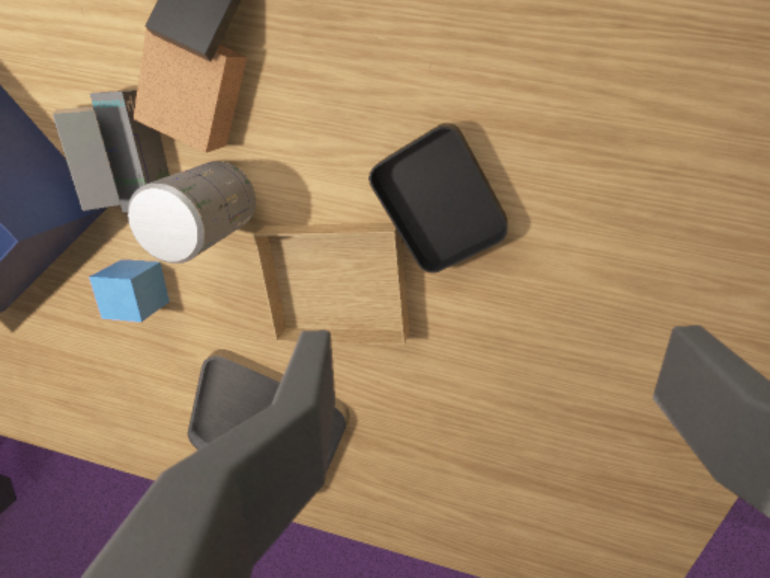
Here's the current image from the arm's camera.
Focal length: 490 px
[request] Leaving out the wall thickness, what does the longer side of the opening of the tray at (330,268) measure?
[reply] about 146 mm
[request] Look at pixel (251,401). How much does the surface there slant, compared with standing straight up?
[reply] about 90°
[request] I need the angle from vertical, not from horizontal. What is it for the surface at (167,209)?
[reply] about 90°
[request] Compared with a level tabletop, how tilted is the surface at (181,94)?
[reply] about 0°
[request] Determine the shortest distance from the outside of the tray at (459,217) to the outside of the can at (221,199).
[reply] about 131 mm
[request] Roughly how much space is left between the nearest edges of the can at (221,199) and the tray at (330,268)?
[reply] about 16 mm
